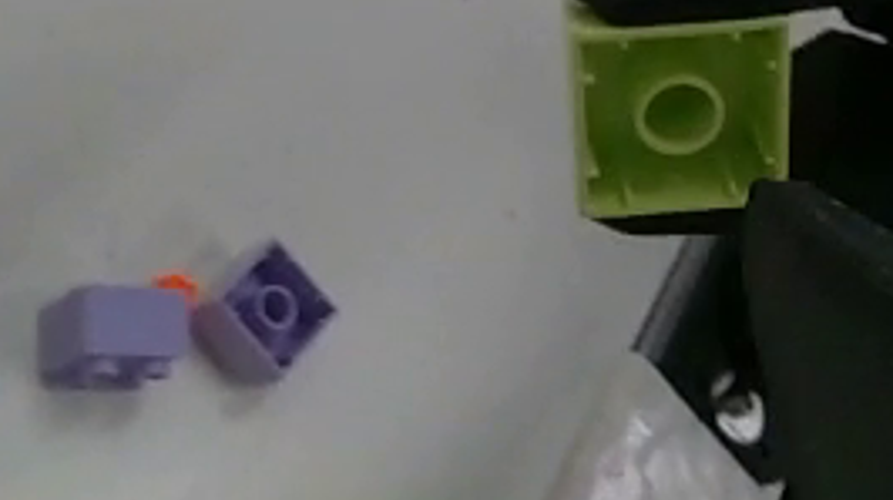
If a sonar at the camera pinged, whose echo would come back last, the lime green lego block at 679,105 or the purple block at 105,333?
the purple block
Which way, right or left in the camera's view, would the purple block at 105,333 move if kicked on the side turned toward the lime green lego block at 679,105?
left
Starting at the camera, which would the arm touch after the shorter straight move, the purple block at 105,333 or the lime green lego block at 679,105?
the lime green lego block
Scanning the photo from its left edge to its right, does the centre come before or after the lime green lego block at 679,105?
before
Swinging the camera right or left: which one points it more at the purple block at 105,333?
left
